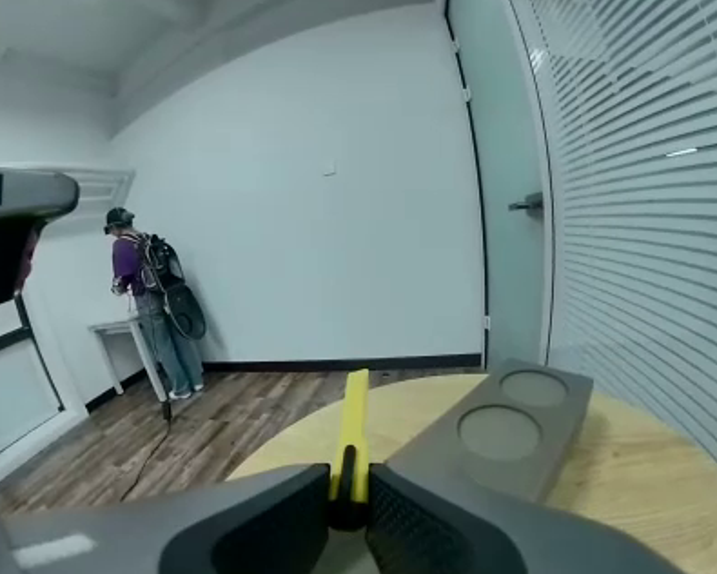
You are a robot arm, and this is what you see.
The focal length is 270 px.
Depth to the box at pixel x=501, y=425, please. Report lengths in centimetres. Approximately 23.3 centimetres.
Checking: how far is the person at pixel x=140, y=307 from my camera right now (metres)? Approximately 1.706 metres.
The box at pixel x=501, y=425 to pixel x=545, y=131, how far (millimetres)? Approximately 807 millimetres.
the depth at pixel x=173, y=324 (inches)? Approximately 70.9 inches.
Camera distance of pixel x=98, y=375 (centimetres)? Approximately 188.7 centimetres.
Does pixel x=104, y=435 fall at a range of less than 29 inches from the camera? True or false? False.
